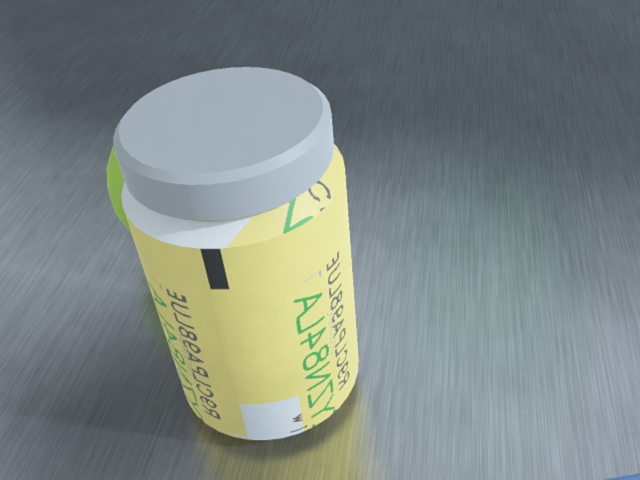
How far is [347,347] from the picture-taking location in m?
0.228

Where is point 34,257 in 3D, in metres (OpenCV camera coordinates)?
(-0.131, 0.008, 0.322)

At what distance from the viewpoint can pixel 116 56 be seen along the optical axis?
0.482m

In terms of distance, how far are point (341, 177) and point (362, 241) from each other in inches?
4.70

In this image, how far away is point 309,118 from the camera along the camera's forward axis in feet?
0.598

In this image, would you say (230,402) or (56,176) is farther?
(56,176)

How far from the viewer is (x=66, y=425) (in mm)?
248

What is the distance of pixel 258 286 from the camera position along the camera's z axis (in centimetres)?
18.6

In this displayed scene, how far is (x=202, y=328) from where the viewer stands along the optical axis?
0.198 m

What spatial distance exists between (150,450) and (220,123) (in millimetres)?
120

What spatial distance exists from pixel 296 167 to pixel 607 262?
0.172m

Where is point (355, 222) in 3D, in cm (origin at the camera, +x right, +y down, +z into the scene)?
(1.6, -0.8, 32.2)

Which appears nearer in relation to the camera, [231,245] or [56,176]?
[231,245]

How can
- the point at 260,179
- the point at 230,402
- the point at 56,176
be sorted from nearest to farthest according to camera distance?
1. the point at 260,179
2. the point at 230,402
3. the point at 56,176

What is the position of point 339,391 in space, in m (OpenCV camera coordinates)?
(0.007, 0.051, 0.233)

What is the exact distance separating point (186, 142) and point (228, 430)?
10.2 centimetres

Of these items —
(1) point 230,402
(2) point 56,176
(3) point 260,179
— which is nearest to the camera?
(3) point 260,179

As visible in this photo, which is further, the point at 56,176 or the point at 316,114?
the point at 56,176

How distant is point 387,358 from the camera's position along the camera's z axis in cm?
26.0

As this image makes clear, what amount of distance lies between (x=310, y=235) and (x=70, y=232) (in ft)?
0.622

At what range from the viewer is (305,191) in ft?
0.590

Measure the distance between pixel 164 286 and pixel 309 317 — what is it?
0.138 ft

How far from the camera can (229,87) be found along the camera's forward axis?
0.199 m
